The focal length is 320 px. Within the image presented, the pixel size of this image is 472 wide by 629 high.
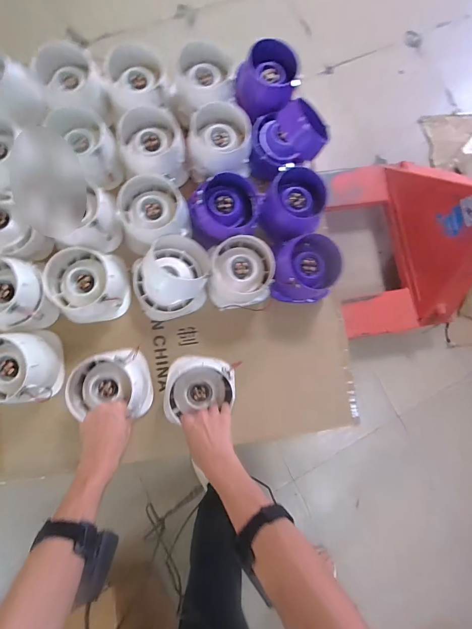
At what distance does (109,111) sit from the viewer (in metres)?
0.678

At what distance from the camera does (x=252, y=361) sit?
785 millimetres

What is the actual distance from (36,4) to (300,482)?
7.183 feet

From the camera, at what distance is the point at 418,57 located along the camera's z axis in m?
1.423

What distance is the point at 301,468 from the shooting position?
1.216m

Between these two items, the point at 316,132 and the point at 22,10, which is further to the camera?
the point at 22,10

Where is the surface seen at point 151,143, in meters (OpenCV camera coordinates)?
(-0.168, -0.341, 0.632)

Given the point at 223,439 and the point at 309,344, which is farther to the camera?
the point at 309,344

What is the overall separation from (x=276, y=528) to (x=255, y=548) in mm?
34

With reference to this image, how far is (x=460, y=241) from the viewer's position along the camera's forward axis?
40.34 inches

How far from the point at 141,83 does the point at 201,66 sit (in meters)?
0.129

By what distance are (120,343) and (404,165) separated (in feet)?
4.018

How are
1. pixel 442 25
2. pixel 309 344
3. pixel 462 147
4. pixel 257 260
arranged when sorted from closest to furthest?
pixel 257 260 → pixel 309 344 → pixel 462 147 → pixel 442 25

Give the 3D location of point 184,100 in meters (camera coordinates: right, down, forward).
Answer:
(-0.111, -0.460, 0.682)

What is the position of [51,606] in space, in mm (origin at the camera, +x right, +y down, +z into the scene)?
(-176, 279, 304)

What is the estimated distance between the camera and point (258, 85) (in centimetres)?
67.8

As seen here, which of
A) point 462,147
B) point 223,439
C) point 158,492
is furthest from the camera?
point 462,147

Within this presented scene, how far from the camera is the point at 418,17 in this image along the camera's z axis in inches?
69.66

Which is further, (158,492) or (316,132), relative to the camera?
(158,492)

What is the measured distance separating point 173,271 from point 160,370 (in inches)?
8.15

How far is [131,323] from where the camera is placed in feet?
2.212

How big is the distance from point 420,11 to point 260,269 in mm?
2167

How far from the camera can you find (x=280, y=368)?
2.535 ft
